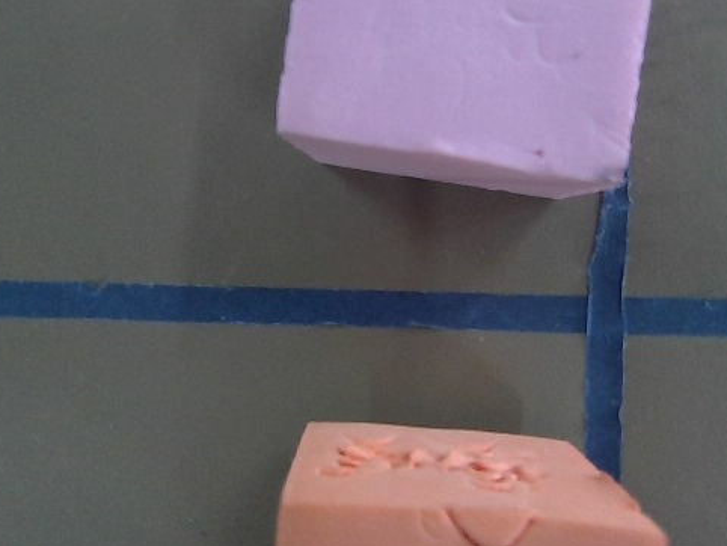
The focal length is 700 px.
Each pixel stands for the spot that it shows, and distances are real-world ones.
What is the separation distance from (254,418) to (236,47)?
0.097 m

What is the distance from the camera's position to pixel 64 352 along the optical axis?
0.188 metres

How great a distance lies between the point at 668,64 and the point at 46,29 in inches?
6.35

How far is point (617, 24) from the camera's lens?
0.120 metres

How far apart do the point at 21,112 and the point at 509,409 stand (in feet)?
0.488

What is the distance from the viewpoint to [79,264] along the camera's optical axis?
18.6 centimetres

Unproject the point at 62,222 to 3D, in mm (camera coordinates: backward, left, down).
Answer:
(-186, 79, -13)

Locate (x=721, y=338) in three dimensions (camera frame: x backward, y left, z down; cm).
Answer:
(-17.8, -9.2, 1.7)

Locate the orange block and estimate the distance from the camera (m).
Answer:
(462, 521), 0.115 m

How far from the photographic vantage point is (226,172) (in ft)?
0.602

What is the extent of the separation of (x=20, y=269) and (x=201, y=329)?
0.165ft

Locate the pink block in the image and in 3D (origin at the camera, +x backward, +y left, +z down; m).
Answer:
(471,23), at (-0.122, -0.019, -0.044)

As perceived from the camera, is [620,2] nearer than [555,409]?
Yes

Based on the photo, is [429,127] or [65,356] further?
[65,356]

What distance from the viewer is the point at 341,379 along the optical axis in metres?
0.185

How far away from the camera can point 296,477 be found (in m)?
0.128

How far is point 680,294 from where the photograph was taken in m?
0.178

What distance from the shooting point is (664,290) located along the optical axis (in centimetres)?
17.8
